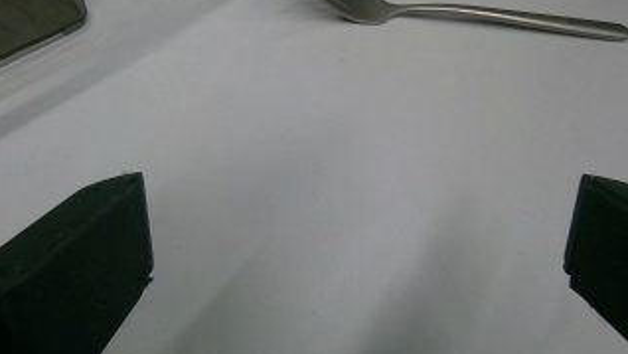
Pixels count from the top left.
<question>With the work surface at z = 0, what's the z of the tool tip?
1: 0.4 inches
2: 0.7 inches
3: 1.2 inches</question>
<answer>3: 1.2 inches</answer>
